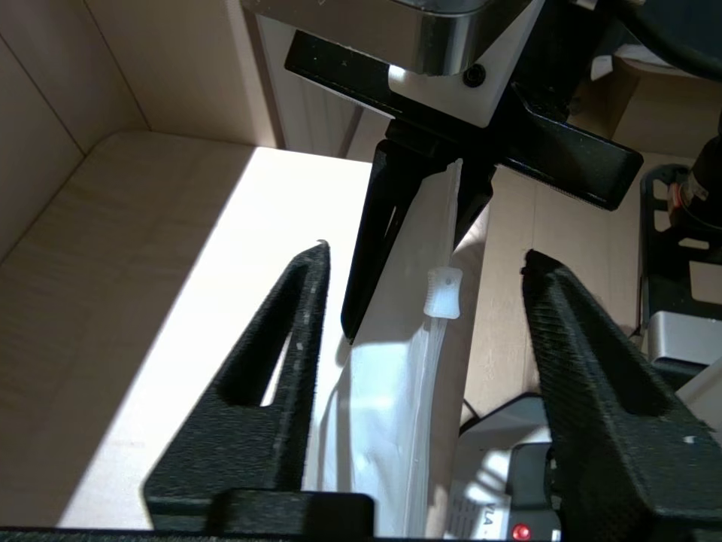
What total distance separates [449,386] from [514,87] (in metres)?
0.21

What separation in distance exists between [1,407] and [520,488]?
682 millimetres

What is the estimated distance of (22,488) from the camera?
29.2 cm

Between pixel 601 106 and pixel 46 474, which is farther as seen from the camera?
pixel 601 106

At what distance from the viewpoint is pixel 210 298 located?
0.36m

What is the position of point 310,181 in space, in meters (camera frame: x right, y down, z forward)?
(-0.042, -0.075, 0.418)

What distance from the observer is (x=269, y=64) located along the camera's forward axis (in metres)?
0.39

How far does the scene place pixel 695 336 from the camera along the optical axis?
45.4cm

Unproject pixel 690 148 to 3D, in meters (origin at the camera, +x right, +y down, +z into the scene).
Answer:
(0.978, -0.364, 1.399)

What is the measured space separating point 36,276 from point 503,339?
98.9 cm

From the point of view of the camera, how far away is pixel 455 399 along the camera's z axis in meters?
0.32

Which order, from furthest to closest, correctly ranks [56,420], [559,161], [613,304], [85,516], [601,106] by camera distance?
[601,106] > [613,304] > [56,420] > [85,516] > [559,161]

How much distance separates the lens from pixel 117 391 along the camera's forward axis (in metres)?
0.32

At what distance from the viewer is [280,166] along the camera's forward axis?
429mm

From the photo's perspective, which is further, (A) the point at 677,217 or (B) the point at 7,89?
(A) the point at 677,217

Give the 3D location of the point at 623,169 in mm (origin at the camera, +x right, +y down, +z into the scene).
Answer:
(87, -33, 157)

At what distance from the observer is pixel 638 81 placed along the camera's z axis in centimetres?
123.6

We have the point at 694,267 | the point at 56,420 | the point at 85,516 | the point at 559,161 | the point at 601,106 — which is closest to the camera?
the point at 559,161

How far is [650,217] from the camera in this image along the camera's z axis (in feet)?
1.83

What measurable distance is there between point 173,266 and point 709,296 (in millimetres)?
518

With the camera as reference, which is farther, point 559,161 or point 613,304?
point 613,304

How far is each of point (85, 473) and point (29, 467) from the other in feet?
0.12
